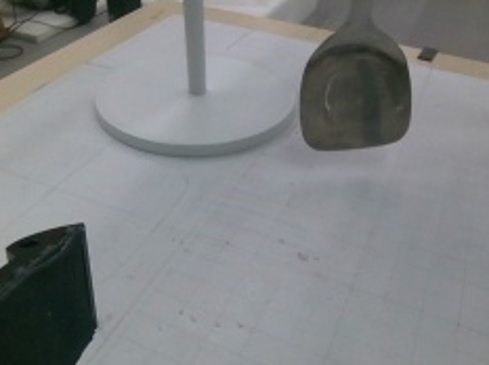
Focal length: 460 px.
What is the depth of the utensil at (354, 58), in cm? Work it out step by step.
Actual size: about 7.3 cm
Edge pixels: (309, 58), (406, 58)
Size in pixels = 406 - 309 = 97 px
Depth = focal length * actual size / size in pixels = 460 * 7.3 / 97 = 34.6 cm
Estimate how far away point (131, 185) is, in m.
0.381
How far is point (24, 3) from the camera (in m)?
2.173
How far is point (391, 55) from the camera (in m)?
0.342
